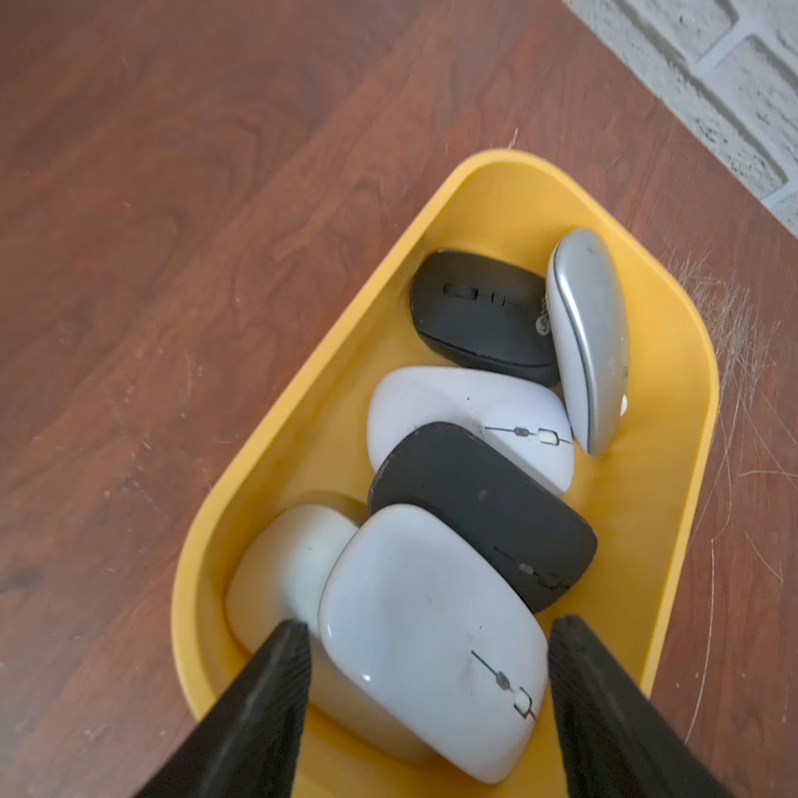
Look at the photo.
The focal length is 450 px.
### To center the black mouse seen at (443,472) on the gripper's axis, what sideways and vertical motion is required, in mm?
Right 3 mm and down 22 mm.

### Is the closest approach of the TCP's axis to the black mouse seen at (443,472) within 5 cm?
Yep.

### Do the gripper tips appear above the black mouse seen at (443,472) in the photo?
Nope.

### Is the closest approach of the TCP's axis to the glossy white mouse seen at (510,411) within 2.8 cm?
Nope.

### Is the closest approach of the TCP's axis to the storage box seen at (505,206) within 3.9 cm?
Nope.

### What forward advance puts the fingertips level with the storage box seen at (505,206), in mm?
182 mm.

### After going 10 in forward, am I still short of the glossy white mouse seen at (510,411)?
Nope.

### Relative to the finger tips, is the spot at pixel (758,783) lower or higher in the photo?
Lower.

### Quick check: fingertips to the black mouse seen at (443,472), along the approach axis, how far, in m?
0.088 m.

